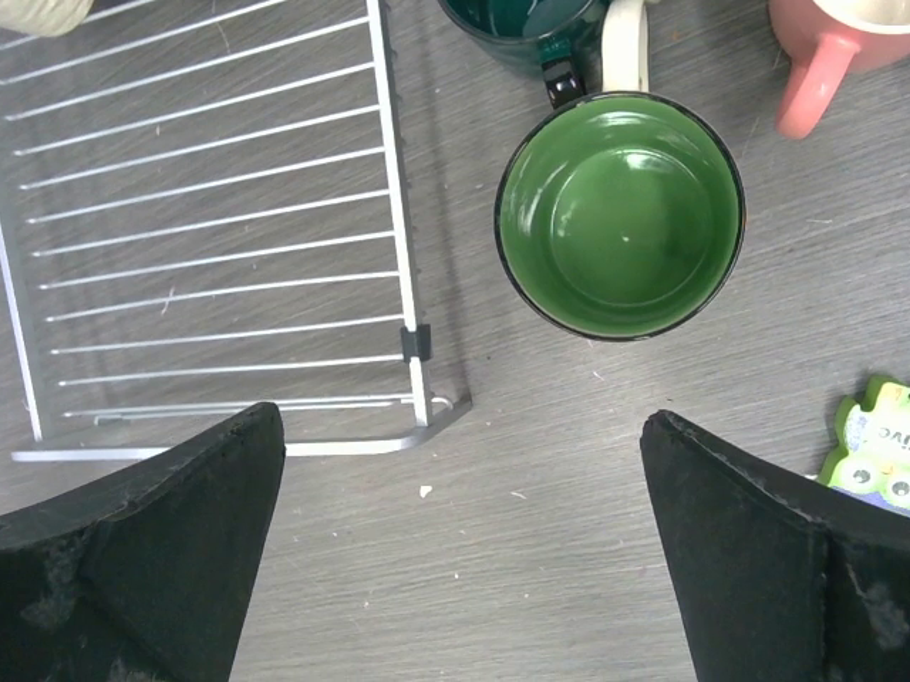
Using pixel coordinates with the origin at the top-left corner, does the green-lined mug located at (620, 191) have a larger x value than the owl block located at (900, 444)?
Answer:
no
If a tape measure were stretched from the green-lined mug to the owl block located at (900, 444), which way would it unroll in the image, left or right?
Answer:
right
